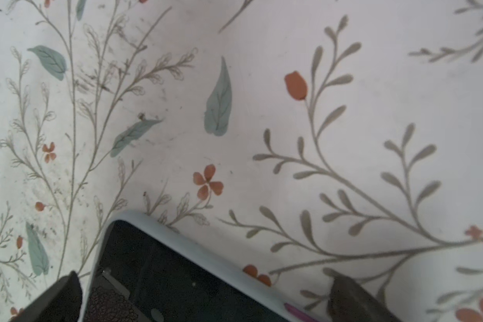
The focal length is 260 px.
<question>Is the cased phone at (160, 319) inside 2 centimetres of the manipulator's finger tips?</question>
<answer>no</answer>
